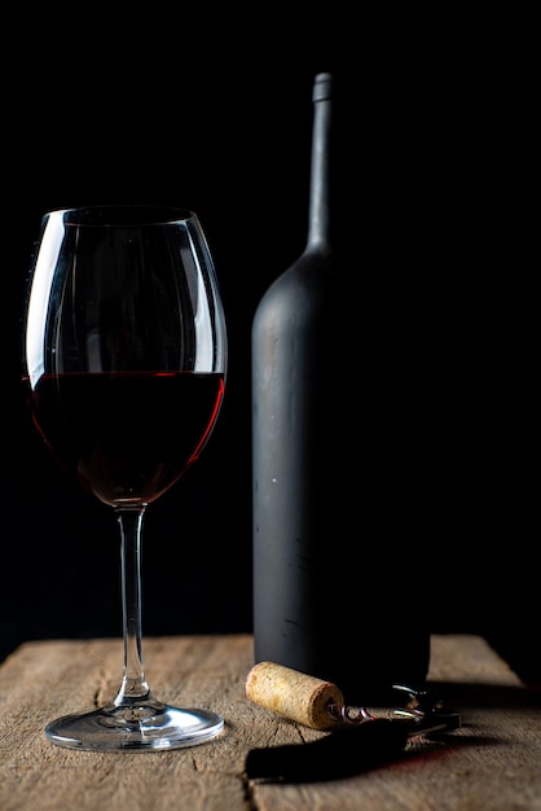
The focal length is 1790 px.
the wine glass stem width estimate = 0.007 metres
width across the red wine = 0.070 metres
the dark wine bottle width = 0.067 metres
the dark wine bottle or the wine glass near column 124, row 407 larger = The dark wine bottle
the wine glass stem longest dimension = 0.079 metres
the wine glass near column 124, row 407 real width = 0.076 metres
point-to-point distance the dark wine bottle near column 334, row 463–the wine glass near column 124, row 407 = 0.115 metres
